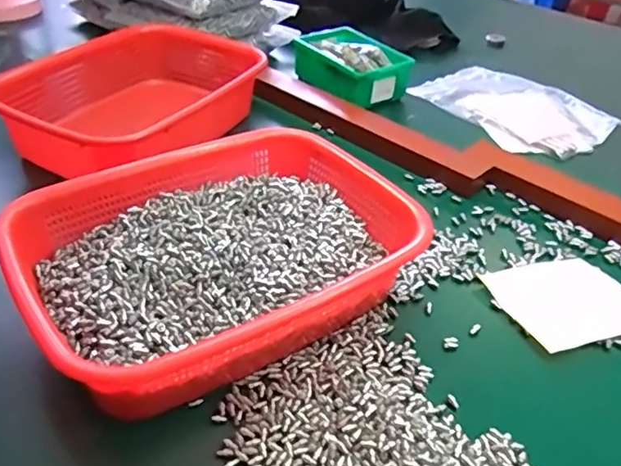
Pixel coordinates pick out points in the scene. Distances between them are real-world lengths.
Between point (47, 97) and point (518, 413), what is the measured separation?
0.580 metres

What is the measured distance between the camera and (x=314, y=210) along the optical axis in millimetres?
462

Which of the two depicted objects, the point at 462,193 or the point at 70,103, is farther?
the point at 70,103

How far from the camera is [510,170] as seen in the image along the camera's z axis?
0.587 metres

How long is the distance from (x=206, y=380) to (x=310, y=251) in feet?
0.441

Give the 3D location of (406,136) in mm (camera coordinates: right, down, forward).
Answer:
(112, -114, 670)

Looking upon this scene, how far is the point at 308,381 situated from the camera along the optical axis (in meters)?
0.373

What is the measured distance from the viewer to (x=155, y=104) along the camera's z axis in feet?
2.430

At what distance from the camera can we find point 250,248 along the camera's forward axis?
422 mm

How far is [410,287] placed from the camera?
0.464m

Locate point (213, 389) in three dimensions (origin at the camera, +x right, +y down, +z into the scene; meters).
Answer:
(-0.065, 0.104, 0.355)

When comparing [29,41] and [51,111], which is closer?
[51,111]

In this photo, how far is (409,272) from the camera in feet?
1.561

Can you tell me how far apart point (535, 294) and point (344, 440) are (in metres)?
0.224

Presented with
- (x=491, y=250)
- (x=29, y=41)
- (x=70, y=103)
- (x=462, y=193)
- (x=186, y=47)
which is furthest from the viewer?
(x=29, y=41)

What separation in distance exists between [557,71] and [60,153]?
826 mm

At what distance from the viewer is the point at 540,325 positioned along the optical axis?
1.438 ft

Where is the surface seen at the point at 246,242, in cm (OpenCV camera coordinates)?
(-5.1, 0.7, 43.0)

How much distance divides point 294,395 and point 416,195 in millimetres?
291

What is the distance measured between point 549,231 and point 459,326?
0.172m

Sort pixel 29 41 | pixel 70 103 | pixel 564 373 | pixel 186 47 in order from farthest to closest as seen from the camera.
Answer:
pixel 29 41
pixel 186 47
pixel 70 103
pixel 564 373

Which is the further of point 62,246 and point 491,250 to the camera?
point 491,250

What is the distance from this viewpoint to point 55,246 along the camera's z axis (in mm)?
416
